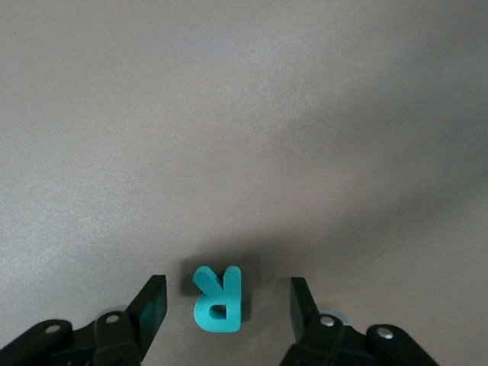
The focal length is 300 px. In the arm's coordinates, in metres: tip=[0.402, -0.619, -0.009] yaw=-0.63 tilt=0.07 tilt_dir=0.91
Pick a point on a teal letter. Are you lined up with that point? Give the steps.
Teal letter: at (226, 295)
Where the gripper would land: (227, 297)
Gap right in the picture ≈ 0.000 m
Gap up in the picture ≈ 0.005 m
Picture right, in the arm's axes = (cos(yaw), sin(yaw)) = (cos(-0.63), sin(-0.63)) = (0.808, -0.589)
Picture up, in the arm's axes = (-sin(yaw), cos(yaw)) = (0.589, 0.808)
Move = gap right × picture right + gap up × picture up = 0.000 × (0.808, -0.589) + 0.005 × (0.589, 0.808) = (0.003, 0.004) m
Target = tip + move = (0.402, -0.619) + (0.003, 0.004) = (0.405, -0.615) m
Distance to move = √(0.003² + 0.004²) = 0.005 m
Lined up (within 0.02 m)? 0.005 < 0.02, so yes
